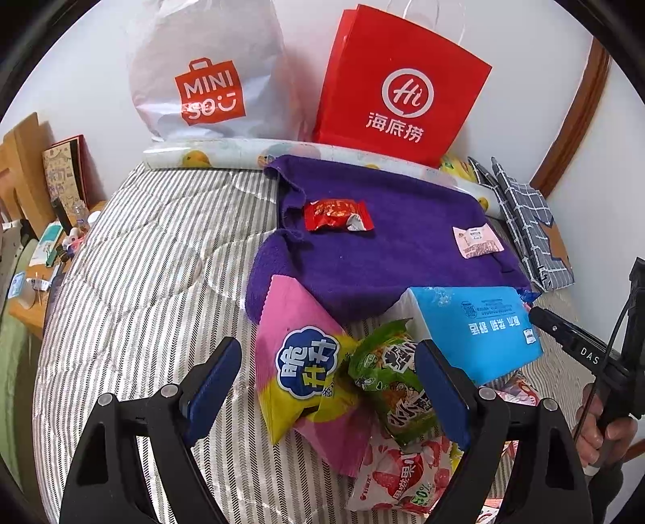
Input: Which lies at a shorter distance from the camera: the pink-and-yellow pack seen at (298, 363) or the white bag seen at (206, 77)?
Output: the pink-and-yellow pack
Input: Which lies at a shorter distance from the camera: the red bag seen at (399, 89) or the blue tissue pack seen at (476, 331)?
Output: the blue tissue pack
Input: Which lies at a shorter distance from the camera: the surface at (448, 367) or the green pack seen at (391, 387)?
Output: the surface at (448, 367)
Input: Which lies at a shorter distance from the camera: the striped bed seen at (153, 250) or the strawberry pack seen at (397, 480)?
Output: the strawberry pack
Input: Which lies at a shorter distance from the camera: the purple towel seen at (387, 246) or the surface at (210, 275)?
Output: the surface at (210, 275)
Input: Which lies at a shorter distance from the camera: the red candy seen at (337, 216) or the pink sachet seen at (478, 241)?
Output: the red candy
